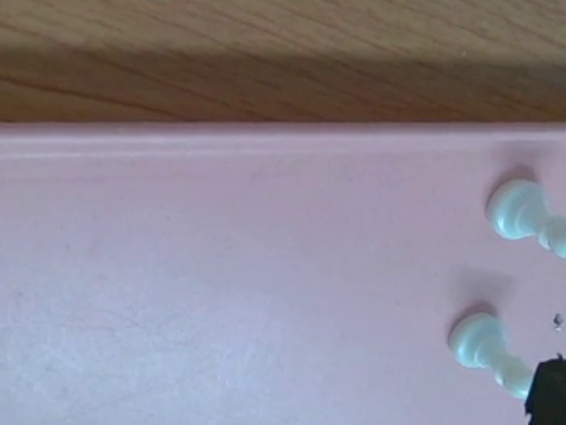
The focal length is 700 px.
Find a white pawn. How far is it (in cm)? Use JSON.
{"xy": [518, 214], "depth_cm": 17.8}
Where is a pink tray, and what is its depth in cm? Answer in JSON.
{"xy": [156, 343], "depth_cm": 16.7}
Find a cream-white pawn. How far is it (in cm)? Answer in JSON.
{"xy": [479, 345], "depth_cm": 19.1}
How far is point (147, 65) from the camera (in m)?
0.145
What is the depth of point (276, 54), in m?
0.152
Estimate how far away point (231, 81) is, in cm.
15.1
